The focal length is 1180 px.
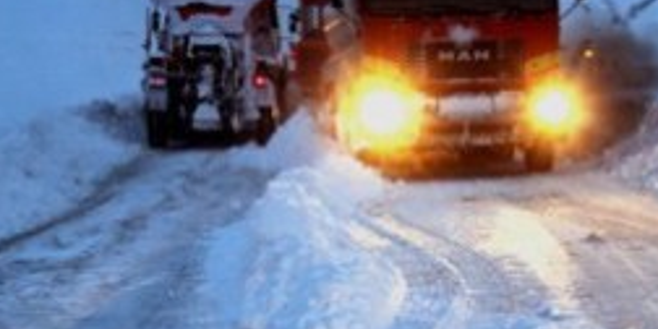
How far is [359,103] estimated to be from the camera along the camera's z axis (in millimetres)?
15446

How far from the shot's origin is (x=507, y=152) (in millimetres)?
15270

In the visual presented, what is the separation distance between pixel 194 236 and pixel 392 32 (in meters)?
4.71

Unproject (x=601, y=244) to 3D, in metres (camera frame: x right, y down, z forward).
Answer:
(2.33, 0.68, 9.91)

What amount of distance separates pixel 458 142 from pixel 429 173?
1387 mm

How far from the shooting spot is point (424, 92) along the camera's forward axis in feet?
48.0

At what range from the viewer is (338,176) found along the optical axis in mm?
14594

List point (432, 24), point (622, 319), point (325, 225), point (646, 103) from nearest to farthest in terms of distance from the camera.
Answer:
point (622, 319), point (325, 225), point (432, 24), point (646, 103)

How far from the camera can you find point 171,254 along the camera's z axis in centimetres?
1013

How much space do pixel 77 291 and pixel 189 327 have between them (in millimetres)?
1657

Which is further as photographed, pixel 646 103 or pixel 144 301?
pixel 646 103

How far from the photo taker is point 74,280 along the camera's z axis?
9.17 m

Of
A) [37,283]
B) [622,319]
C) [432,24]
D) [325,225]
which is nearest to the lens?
[622,319]

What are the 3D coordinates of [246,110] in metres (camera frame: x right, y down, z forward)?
(-1.49, -0.98, 21.88)

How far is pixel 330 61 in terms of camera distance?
19.7 metres

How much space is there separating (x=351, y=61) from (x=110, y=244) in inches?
241

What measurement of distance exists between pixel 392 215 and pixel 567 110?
4086 millimetres

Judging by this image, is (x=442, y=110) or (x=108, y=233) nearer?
(x=108, y=233)

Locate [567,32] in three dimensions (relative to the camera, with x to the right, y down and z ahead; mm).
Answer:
(4194, -2324, 20405)

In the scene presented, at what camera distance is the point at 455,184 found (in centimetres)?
1479

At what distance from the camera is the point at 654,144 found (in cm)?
1590

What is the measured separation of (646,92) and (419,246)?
36.1ft

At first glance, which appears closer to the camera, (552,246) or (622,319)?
(622,319)
